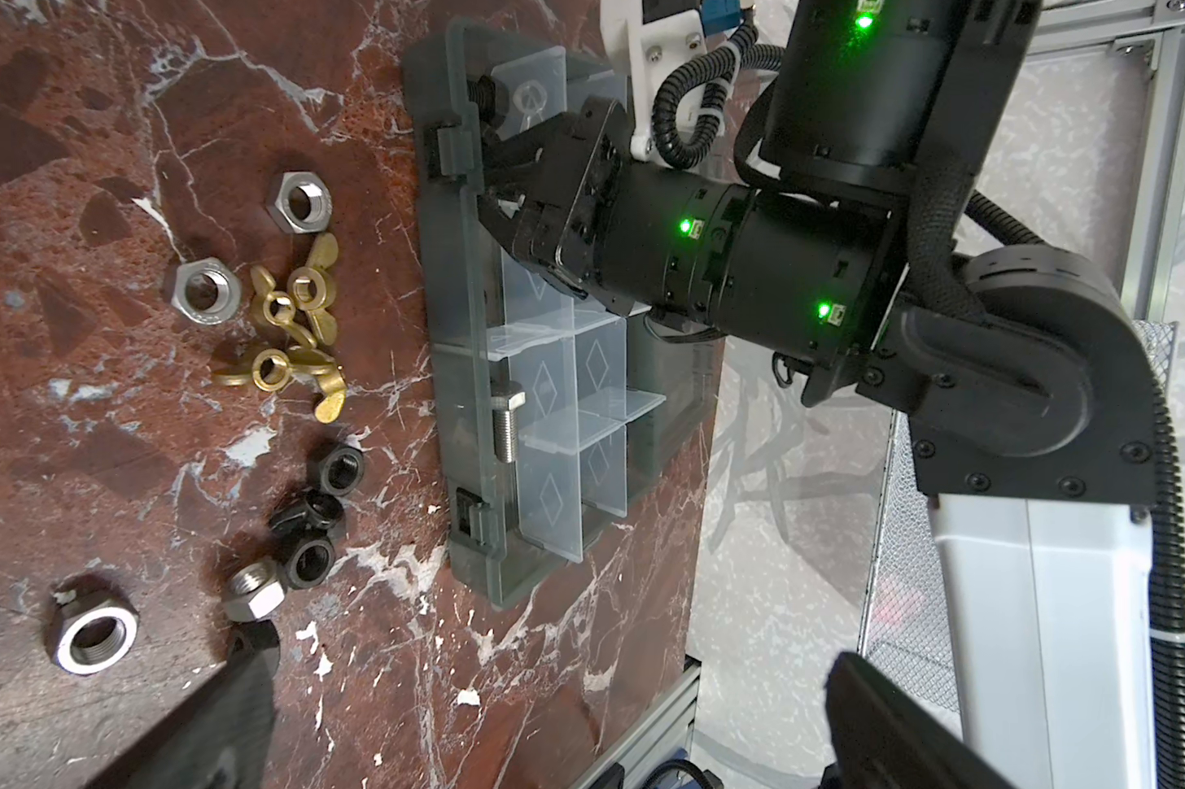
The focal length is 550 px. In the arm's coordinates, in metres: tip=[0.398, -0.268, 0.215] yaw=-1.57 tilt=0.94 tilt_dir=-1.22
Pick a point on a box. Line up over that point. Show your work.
Box: at (452, 377)
Going straight down, the gripper lands at: (135, 450)
Gap right in the picture: about 0.144 m
Gap up in the picture: about 0.007 m
Picture right, in the arm's axes = (cos(yaw), sin(yaw)) = (cos(-1.57), sin(-1.57)) = (0.001, -1.000)
Picture up, in the arm's axes = (-sin(yaw), cos(yaw)) = (1.000, 0.001)
Move = gap right * picture right + gap up * picture up = 0.144 * (0.001, -1.000) + 0.007 * (1.000, 0.001) = (0.007, -0.144) m
Target = tip + move = (0.398, -0.268) + (0.007, -0.144) = (0.405, -0.412) m
Length of the move = sqrt(0.007^2 + (-0.144)^2) = 0.144 m
Already lined up (within 0.02 m)? 0.144 >= 0.02, so no
